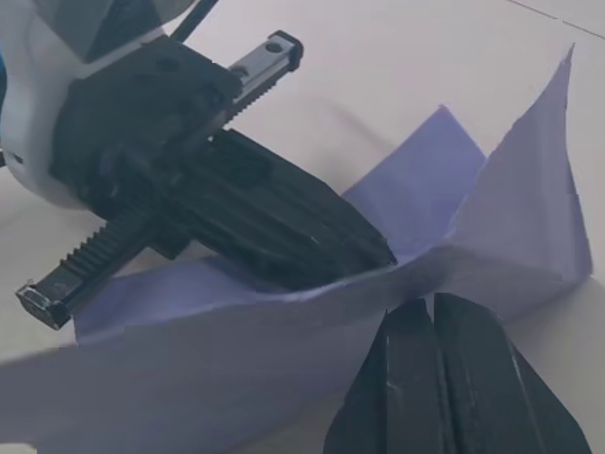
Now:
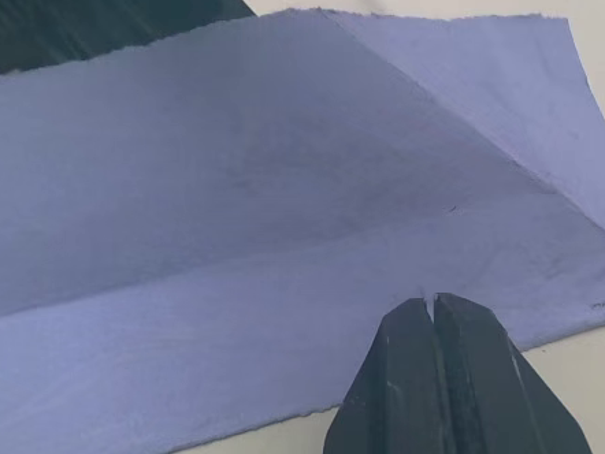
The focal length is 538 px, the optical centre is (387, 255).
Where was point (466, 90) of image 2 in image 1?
[446, 178]
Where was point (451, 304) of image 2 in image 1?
on the gripper
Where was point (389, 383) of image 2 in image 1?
on the gripper
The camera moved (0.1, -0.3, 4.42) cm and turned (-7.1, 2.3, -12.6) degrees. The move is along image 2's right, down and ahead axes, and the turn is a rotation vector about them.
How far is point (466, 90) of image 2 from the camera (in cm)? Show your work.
Same point in image 1: (446, 178)
Lens distortion: small
Corrected for the turn = (446, 178) rotated by (7.1, -2.3, 12.6) degrees = (449, 122)
Disparity in y = 122 - 90 = 32 px
Pixels from centre = 122 - 255 = -133 px
Depth = (focal length × move down - pixels from centre × move ahead) / disparity = (538 × (-0.3) - (-133) × 4.42) / 32 = (-161.4 - (-587.86)) / 32 = 426.46 / 32 = 13.3 cm
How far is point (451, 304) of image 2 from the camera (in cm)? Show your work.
Same point in image 1: it moves with the camera, so can't triangulate
Depth by eye ≈ 8.2 cm
